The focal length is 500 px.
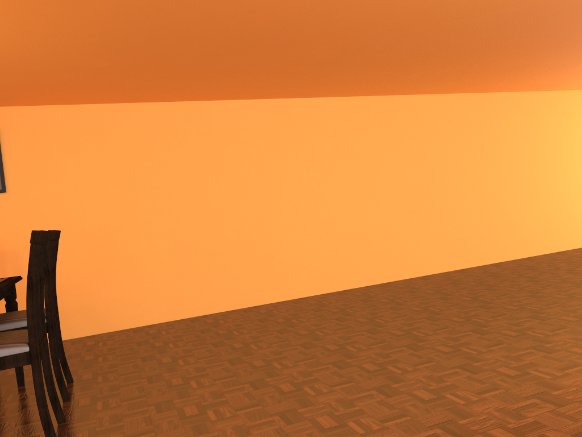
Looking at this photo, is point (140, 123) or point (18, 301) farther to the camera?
point (140, 123)

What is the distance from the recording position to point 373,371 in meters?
2.29

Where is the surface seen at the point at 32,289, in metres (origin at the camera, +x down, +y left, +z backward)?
(0.25, 0.93, -1.81)

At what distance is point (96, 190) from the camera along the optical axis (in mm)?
3778

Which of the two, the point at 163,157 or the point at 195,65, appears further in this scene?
the point at 163,157

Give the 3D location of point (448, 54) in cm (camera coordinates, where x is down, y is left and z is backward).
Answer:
(-113, -109, -349)

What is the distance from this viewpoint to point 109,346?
3323 mm

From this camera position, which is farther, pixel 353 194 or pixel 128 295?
pixel 353 194

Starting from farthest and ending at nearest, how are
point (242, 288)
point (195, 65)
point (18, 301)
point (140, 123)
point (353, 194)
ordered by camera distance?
point (353, 194) > point (242, 288) > point (140, 123) > point (18, 301) > point (195, 65)

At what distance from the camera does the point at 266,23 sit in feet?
8.33

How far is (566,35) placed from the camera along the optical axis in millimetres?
3345

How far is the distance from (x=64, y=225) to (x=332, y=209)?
217cm

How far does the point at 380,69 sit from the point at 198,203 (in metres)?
1.74

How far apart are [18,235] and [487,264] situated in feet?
13.7

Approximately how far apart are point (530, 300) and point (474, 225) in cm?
176

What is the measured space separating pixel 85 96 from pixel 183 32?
1352 mm

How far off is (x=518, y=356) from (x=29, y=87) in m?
3.17

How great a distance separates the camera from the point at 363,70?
3.68 metres

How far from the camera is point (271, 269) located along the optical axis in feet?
13.9

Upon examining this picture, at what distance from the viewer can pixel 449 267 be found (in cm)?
488

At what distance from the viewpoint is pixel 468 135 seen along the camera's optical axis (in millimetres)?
4986

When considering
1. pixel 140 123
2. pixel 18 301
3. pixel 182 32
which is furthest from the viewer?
pixel 140 123

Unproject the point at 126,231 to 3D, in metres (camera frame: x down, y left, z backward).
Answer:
(0.10, 1.26, -3.85)
